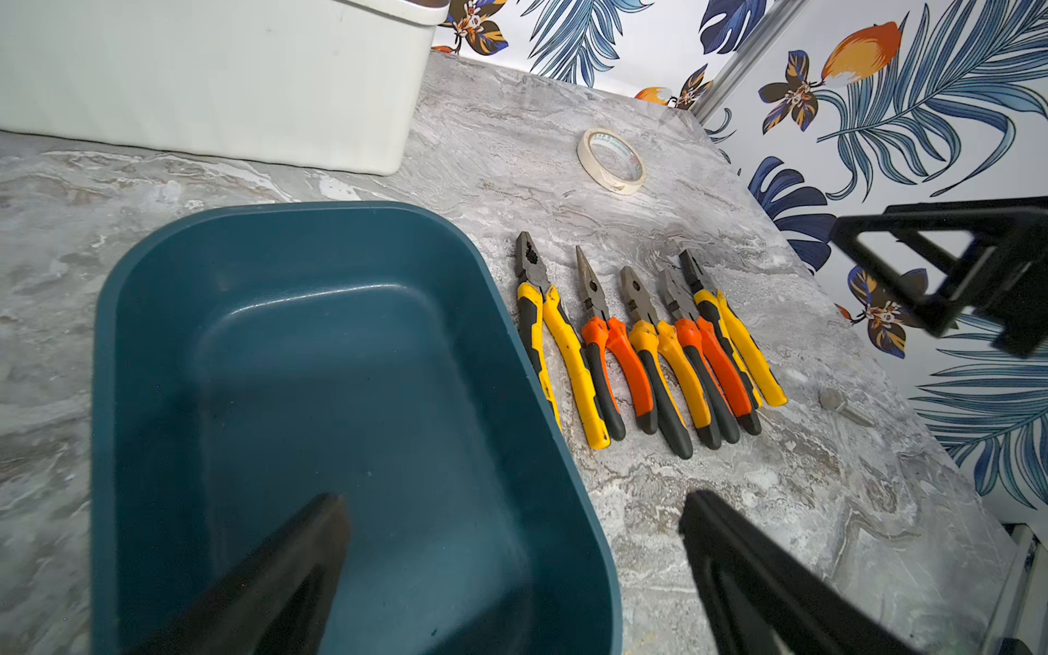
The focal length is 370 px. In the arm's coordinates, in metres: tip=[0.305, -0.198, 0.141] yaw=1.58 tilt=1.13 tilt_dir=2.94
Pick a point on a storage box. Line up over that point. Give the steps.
Storage box: at (312, 369)
Going straight down, the gripper lands at: (419, 552)
Offset right in the image ≈ -0.073 m
Offset up in the image ≈ 0.081 m
Image right, in the arm's axes = (cos(yaw), sin(yaw)) = (cos(1.58), sin(1.58)) = (-0.009, 1.000)
Image up, in the arm's axes = (-sin(yaw), cos(yaw)) = (-1.000, -0.009)
Move = offset right · image right + offset up · image up = -0.073 · (-0.009, 1.000) + 0.081 · (-1.000, -0.009) = (-0.080, -0.074) m
New position = tip + move = (0.305, -0.198) + (-0.080, -0.074) = (0.225, -0.272) m
Distance to move = √((-0.080)² + (-0.074)²) = 0.109 m
Lined up before the move (within 0.02 m)? 0.109 ≥ 0.02, so no
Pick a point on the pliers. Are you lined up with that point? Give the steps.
Pliers: at (645, 345)
Going straight down, the gripper lands at: (419, 552)
Offset right in the image ≈ 0.166 m
Offset up in the image ≈ 0.142 m
Image right, in the arm's axes = (cos(yaw), sin(yaw)) = (cos(1.58), sin(1.58)) = (-0.009, 1.000)
Image up, in the arm's axes = (-sin(yaw), cos(yaw)) = (-1.000, -0.009)
Move = offset right · image right + offset up · image up = 0.166 · (-0.009, 1.000) + 0.142 · (-1.000, -0.009) = (-0.143, 0.165) m
New position = tip + move = (0.305, -0.198) + (-0.143, 0.165) = (0.162, -0.033) m
Distance to move = √((-0.143)² + 0.165²) = 0.218 m
Lined up (within 0.02 m)? 0.218 ≥ 0.02, so no
